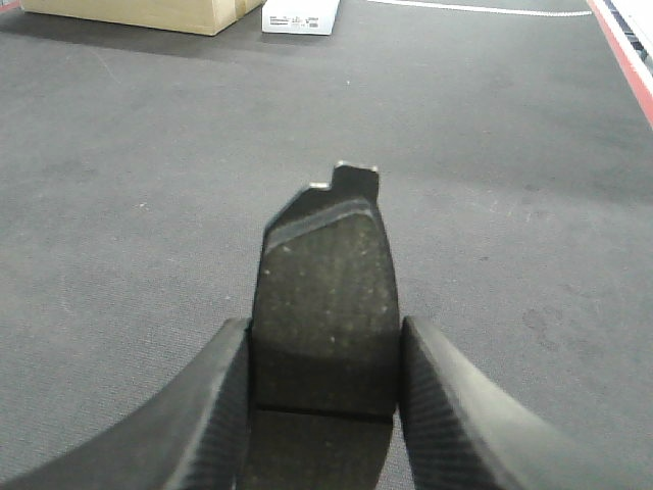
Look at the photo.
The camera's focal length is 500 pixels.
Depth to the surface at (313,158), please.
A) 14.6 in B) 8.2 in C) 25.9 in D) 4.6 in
C
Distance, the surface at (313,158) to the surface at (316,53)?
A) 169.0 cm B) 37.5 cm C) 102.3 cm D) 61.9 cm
B
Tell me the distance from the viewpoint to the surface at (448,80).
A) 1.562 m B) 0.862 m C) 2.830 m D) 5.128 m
B
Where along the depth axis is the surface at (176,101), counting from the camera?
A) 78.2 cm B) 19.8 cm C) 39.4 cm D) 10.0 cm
A
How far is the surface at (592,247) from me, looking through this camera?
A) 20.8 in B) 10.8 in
A
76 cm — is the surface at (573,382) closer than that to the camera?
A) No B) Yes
B
